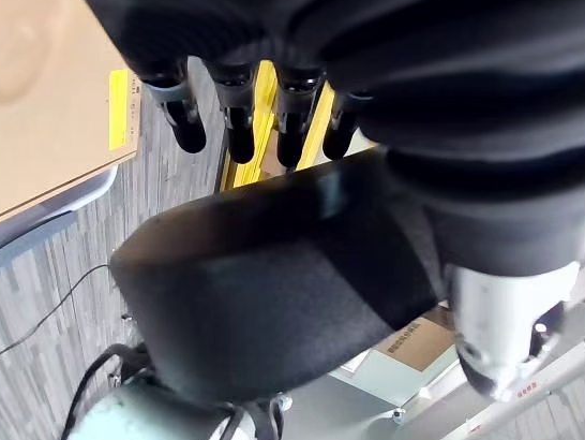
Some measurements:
Camera-to-surface at 63,136 range?
It's about 359 mm away.

farther from camera: the surface at 281,196 or the surface at 570,251?
The more distant is the surface at 281,196.

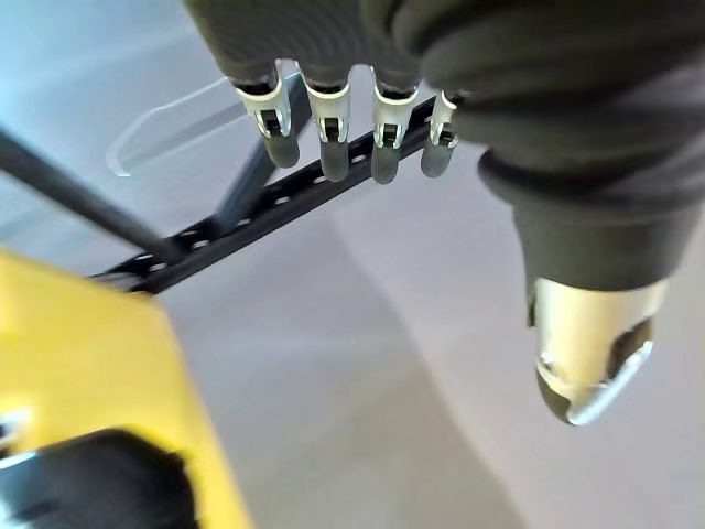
Camera-to-surface at 344,62 range?
It's about 80 mm away.

farther from camera: the surface at 592,377 or the surface at 516,211?
The more distant is the surface at 592,377.

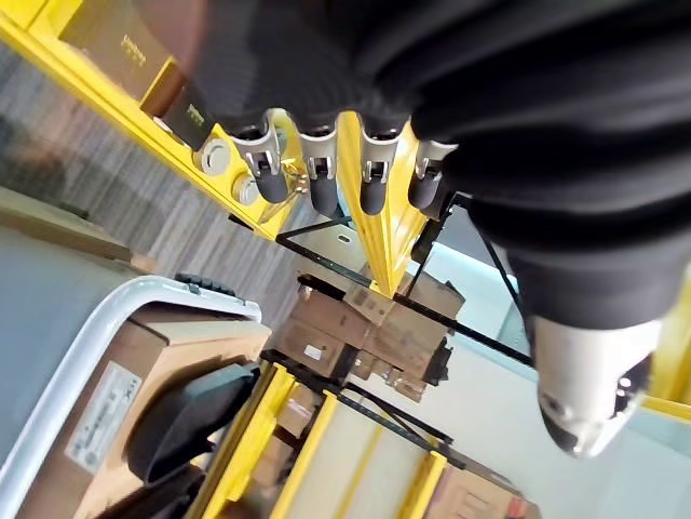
Camera-to-surface at 401,76 range?
It's about 62 mm away.

farther from camera: the surface at 197,438 or the surface at 411,384?
The more distant is the surface at 411,384.

